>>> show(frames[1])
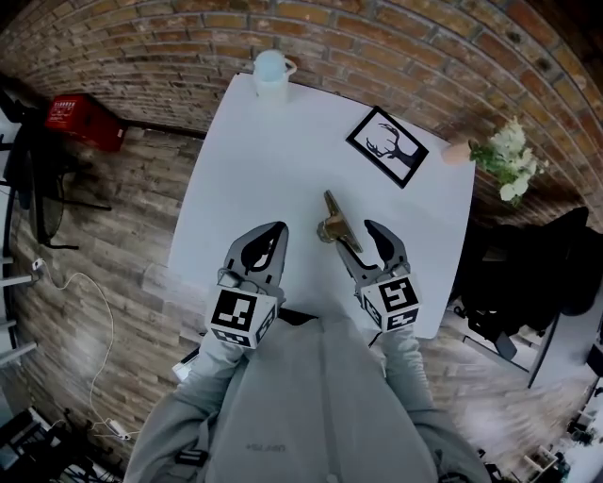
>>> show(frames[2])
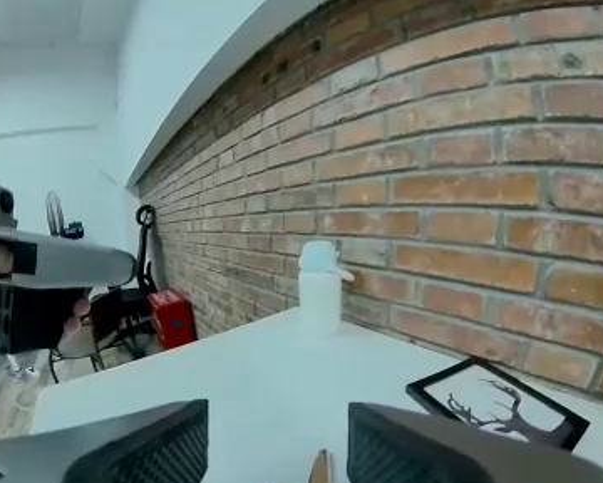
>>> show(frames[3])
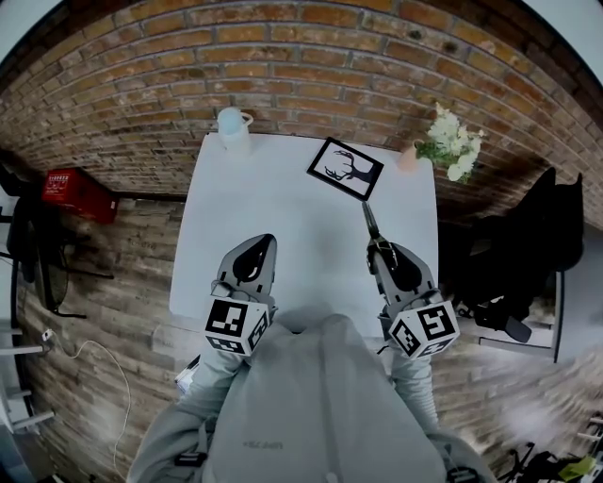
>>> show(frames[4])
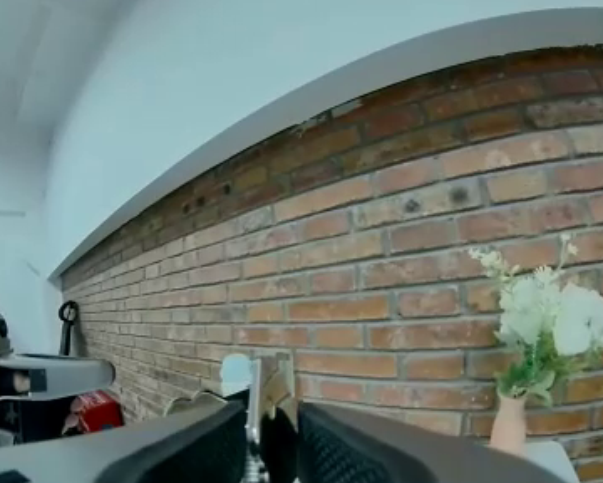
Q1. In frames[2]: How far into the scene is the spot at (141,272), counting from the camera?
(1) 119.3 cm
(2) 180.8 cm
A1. (2)

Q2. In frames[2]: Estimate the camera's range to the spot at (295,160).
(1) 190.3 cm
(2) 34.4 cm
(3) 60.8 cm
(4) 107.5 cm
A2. (3)

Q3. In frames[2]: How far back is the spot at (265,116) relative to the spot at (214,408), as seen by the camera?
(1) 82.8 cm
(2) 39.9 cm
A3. (2)

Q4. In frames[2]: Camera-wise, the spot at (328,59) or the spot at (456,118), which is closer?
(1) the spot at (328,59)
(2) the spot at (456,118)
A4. (2)

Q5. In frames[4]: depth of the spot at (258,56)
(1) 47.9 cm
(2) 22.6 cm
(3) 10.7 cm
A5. (1)

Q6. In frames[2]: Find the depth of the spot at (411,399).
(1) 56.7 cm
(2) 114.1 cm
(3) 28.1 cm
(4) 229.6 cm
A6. (3)

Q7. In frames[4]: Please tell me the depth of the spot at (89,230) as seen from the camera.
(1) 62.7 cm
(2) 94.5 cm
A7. (2)

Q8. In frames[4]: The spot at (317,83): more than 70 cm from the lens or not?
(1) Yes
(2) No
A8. (2)

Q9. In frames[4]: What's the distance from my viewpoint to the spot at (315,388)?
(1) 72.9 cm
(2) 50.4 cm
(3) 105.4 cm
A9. (2)

